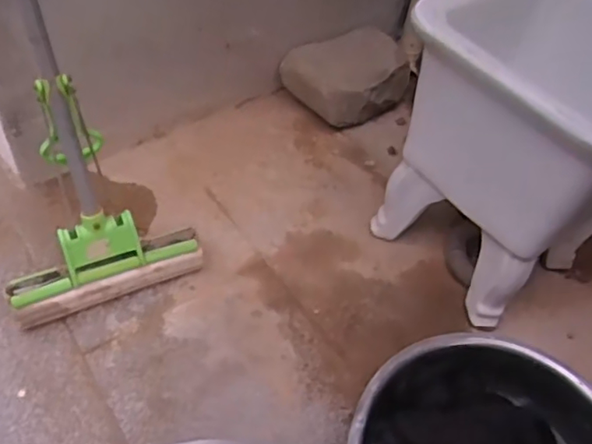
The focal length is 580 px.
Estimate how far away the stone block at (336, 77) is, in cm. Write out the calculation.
Endpoints: (288, 90), (406, 55)
Real span ~ 24.1 cm
Apparent span = sqrt((406 - 288)**2 + (90 - 55)**2) = 123 px
Distance from the camera = focal length * real span / apparent span = 580 * 24.1 / 123 = 113.6 cm
